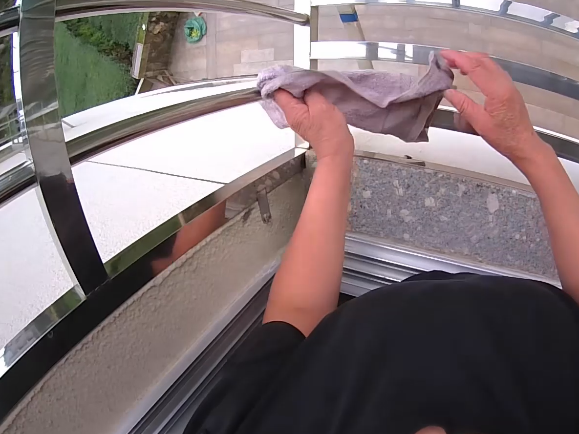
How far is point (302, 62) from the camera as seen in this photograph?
17.63 inches

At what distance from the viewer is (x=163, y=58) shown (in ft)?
25.729

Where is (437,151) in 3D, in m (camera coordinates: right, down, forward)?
(0.322, -0.149, 0.598)

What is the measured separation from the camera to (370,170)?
456mm

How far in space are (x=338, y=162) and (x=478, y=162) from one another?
0.385m

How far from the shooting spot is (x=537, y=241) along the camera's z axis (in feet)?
1.138

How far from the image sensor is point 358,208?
0.492m

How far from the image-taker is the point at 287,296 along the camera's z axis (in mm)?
344

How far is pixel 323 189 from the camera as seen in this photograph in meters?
0.352

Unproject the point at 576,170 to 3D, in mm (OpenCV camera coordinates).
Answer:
(580, -106, 402)

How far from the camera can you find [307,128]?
1.138 ft

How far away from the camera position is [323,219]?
0.350 metres

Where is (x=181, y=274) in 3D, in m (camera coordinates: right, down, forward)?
(-0.117, 0.060, 0.307)
